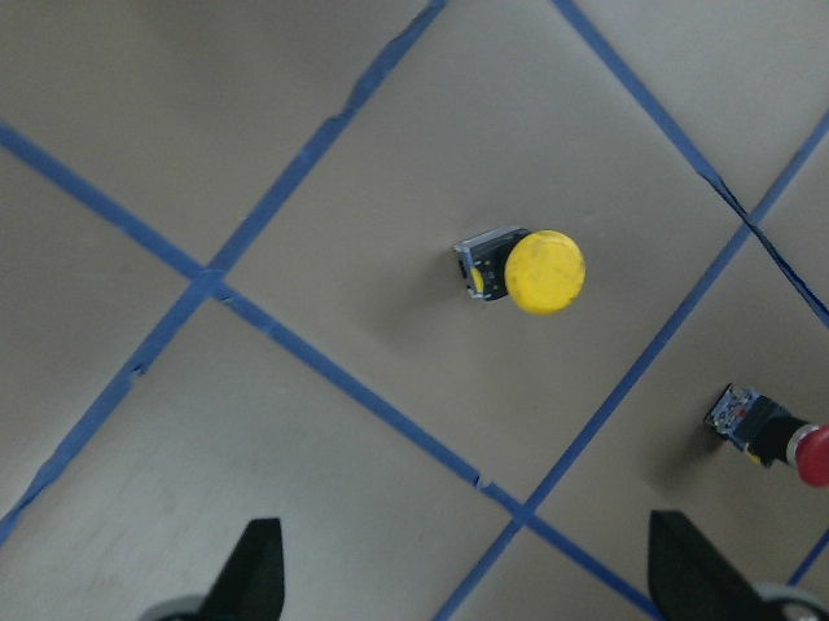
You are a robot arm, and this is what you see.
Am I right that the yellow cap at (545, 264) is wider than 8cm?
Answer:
no
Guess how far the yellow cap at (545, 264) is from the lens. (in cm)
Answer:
The z-distance from the camera to the yellow cap at (545, 264) is 27.6cm.
